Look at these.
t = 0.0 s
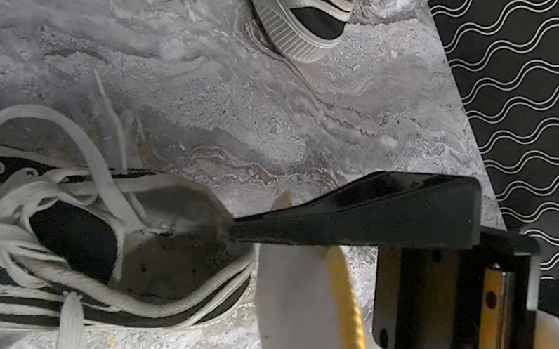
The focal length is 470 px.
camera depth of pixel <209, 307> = 29.1 centimeters.
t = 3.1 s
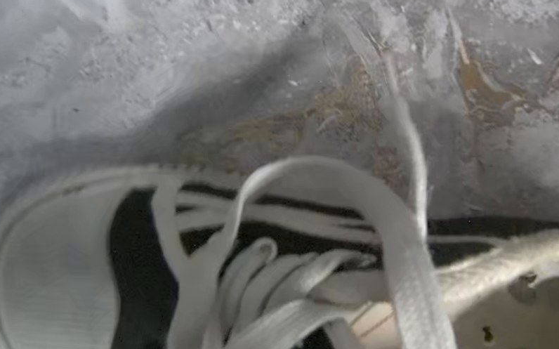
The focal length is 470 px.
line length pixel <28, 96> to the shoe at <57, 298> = 7.2 centimeters.
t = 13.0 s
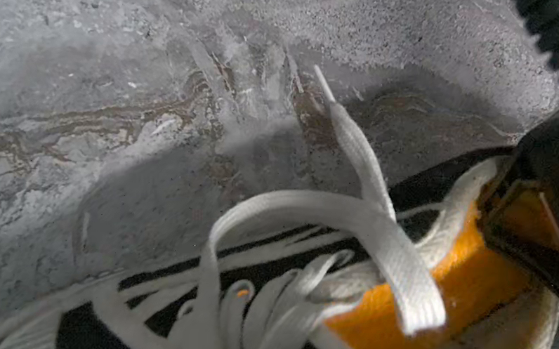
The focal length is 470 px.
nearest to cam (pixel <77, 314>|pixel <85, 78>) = Pixel <77, 314>.
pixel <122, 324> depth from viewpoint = 14.2 centimeters.
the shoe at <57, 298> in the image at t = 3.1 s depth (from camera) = 18.5 centimeters.
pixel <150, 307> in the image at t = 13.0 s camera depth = 14.4 centimeters.
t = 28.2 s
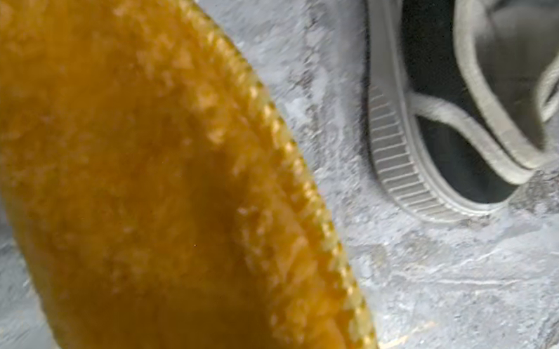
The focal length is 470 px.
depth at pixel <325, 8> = 23.3 centimeters.
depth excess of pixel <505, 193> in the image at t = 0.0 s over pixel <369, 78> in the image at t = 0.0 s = 19.0 centimeters.
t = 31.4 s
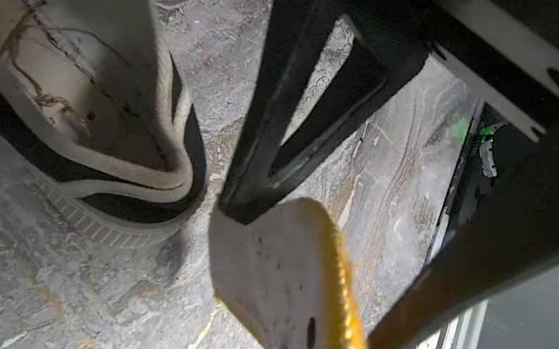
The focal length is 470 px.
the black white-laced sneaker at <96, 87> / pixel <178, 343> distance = 14.6 centimeters.
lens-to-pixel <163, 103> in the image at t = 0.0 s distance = 37.7 centimeters.
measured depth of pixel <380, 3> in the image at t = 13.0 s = 24.3 centimeters.
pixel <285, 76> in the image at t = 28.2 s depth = 22.5 centimeters.
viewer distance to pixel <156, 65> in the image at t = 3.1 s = 19.4 centimeters.
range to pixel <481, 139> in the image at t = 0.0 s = 72.8 centimeters.
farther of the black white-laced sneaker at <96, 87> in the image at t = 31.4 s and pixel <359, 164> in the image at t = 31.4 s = Pixel <359, 164> in the image at t = 31.4 s.
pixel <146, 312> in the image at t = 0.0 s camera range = 26.0 centimeters.
